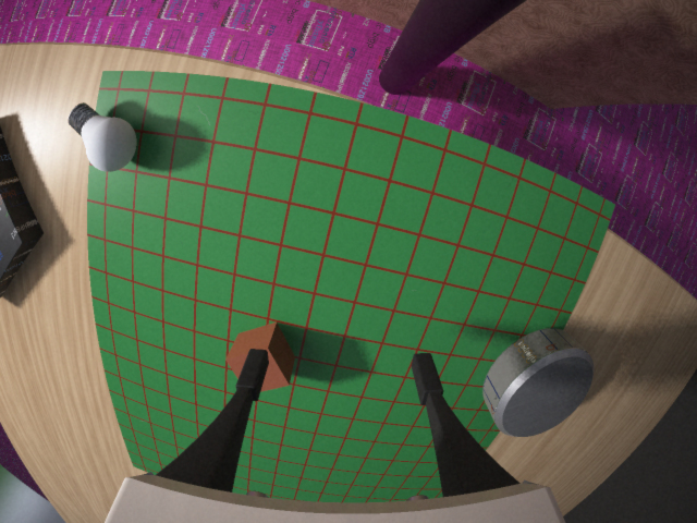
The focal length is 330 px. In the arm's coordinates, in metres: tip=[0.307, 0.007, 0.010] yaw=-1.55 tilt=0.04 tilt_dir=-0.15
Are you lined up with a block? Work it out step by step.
Block: at (277, 354)
Where the gripper would land: (341, 295)
Gap right in the image ≈ -0.036 m
Gap up in the image ≈ -0.028 m
Image right, in the arm's axes = (cos(yaw), sin(yaw)) = (cos(-1.55), sin(-1.55)) = (0.021, -1.000)
Image up, in the arm's axes = (-sin(yaw), cos(yaw)) = (1.000, 0.021)
Move = gap right × image right + gap up × image up = -0.036 × (0.021, -1.000) + (-0.028) × (1.000, 0.021) = (-0.029, 0.035) m
Goal = tip + move = (0.307, 0.007) + (-0.029, 0.035) = (0.278, 0.042) m
Distance to move = √((-0.029)² + 0.035²) = 0.045 m
Lined up (within 0.02 m)? 0.045 ≥ 0.02, so no
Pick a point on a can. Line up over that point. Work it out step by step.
Can: at (537, 382)
Where the gripper would land: (341, 295)
Gap right in the image ≈ 0.129 m
Gap up in the image ≈ -0.047 m
Image right, in the arm's axes = (cos(yaw), sin(yaw)) = (cos(-1.55), sin(-1.55)) = (0.021, -1.000)
Image up, in the arm's axes = (-sin(yaw), cos(yaw)) = (1.000, 0.021)
Move = gap right × image right + gap up × image up = 0.129 × (0.021, -1.000) + (-0.047) × (1.000, 0.021) = (-0.044, -0.130) m
Goal = tip + move = (0.307, 0.007) + (-0.044, -0.130) = (0.263, -0.123) m
Distance to move = √((-0.044)² + (-0.130)²) = 0.137 m
Already lined up (within 0.02 m)? 0.137 ≥ 0.02, so no
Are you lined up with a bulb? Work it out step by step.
Bulb: at (104, 137)
Where the gripper would land: (341, 295)
Gap right in the image ≈ -0.126 m
Gap up in the image ≈ 0.097 m
Image right, in the arm's axes = (cos(yaw), sin(yaw)) = (cos(-1.55), sin(-1.55)) = (0.021, -1.000)
Image up, in the arm's axes = (-sin(yaw), cos(yaw)) = (1.000, 0.021)
Move = gap right × image right + gap up × image up = -0.126 × (0.021, -1.000) + 0.097 × (1.000, 0.021) = (0.094, 0.128) m
Goal = tip + move = (0.307, 0.007) + (0.094, 0.128) = (0.401, 0.135) m
Distance to move = √(0.094² + 0.128²) = 0.159 m
Lined up (within 0.02 m)? 0.159 ≥ 0.02, so no
